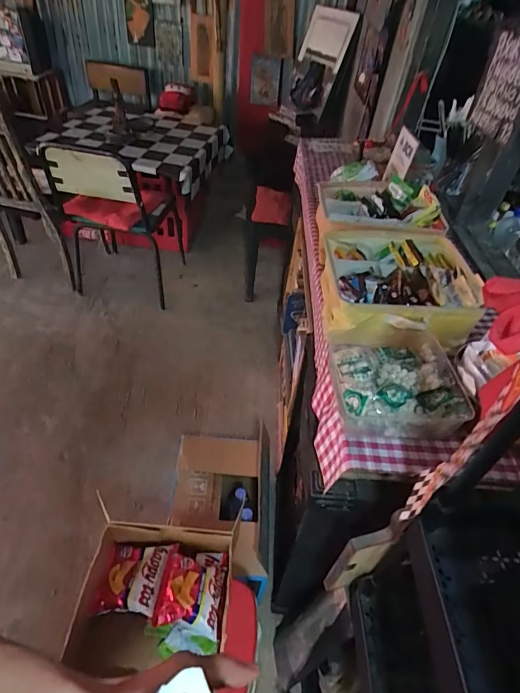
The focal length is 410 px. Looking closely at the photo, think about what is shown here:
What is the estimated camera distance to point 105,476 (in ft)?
4.81

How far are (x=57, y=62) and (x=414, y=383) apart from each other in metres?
2.12

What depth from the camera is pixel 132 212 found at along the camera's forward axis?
1.64 m

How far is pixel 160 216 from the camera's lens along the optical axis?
73.76 inches

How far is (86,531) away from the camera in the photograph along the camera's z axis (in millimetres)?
1282

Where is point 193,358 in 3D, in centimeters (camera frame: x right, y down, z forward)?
(-29.6, 5.4, 185.0)

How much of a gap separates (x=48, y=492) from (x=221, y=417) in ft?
2.12

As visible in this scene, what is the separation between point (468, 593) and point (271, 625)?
0.86 meters

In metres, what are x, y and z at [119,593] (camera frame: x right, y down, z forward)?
(-0.263, 0.464, 0.780)

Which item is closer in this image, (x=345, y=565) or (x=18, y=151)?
(x=345, y=565)

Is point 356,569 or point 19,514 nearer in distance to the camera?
point 356,569

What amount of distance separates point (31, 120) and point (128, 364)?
5.046 ft

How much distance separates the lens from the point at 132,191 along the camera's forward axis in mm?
1522

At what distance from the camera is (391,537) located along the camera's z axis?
62.1 cm

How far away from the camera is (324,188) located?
3.761 ft

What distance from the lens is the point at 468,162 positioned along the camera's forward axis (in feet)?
3.93

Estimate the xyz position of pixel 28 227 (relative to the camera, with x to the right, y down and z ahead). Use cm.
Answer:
(-110.5, -56.6, 197.7)

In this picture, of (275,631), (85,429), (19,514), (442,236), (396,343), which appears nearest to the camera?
(396,343)

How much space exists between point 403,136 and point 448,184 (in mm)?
201

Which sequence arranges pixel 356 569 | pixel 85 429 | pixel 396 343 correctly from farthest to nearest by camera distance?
pixel 85 429 → pixel 396 343 → pixel 356 569

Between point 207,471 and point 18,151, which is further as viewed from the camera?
point 18,151

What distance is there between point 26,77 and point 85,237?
760mm

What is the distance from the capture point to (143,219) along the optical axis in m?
1.69
